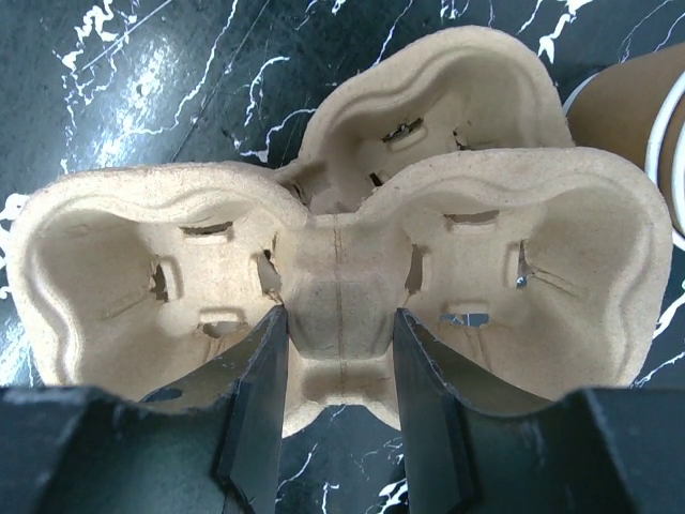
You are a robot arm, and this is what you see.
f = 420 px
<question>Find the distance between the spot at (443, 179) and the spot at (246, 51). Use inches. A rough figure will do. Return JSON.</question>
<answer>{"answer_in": 6}</answer>
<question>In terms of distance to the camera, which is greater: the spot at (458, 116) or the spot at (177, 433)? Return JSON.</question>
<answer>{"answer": "spot at (458, 116)"}</answer>
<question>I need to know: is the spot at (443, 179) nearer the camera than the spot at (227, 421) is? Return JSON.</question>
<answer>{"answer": false}</answer>
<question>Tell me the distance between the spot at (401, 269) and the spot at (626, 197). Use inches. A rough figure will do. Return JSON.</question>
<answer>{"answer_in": 3}</answer>
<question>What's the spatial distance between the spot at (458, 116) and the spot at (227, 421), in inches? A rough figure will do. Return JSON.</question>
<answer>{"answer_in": 7}</answer>
